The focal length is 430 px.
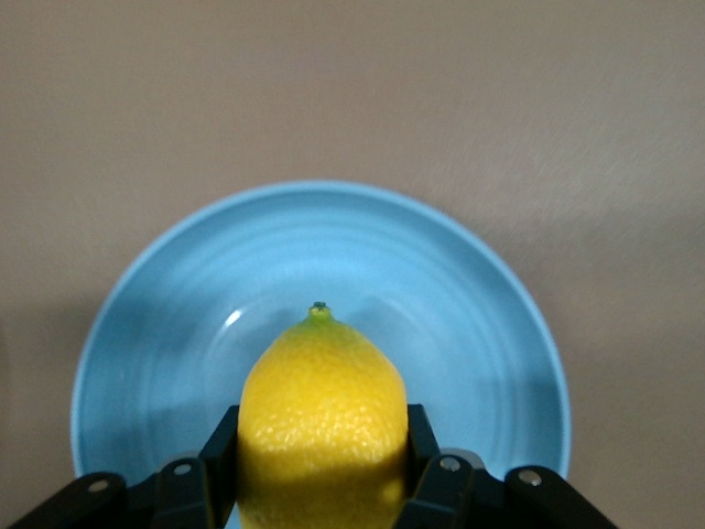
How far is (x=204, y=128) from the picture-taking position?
191 mm

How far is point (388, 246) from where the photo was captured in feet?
0.576

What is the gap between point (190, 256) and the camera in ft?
0.559

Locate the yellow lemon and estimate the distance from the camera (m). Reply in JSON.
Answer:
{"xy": [322, 398], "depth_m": 0.127}

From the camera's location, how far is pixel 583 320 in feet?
0.616

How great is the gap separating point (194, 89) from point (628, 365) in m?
0.230

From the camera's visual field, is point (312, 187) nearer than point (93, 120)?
Yes

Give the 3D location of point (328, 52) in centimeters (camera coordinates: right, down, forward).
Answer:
(-1.2, -9.5, 18.9)

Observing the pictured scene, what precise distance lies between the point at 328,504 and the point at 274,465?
0.061 feet

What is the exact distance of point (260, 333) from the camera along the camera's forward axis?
0.182 metres

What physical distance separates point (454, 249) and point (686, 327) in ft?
0.374

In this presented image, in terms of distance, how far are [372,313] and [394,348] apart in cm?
1.8

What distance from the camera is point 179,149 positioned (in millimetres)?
191

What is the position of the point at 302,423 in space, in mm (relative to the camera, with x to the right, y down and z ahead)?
(-15, 46, 124)

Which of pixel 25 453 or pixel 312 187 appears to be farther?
pixel 25 453

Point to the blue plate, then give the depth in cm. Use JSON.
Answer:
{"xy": [452, 310], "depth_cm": 17.7}

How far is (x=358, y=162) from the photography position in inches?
7.45

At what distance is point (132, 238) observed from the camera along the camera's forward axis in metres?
0.192
